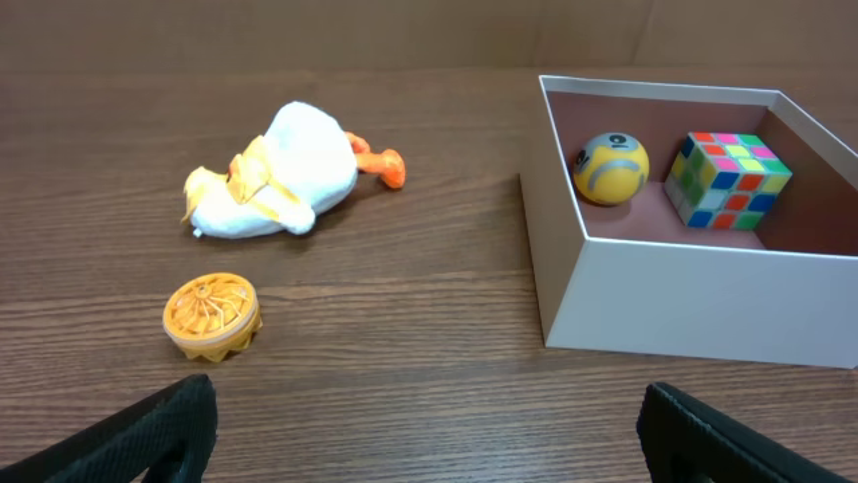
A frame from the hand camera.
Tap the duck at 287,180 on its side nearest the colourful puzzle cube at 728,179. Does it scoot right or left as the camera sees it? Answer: left
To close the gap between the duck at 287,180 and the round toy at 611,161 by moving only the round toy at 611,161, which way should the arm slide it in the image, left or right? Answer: left
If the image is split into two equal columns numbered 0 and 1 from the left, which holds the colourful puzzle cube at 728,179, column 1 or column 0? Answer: column 1
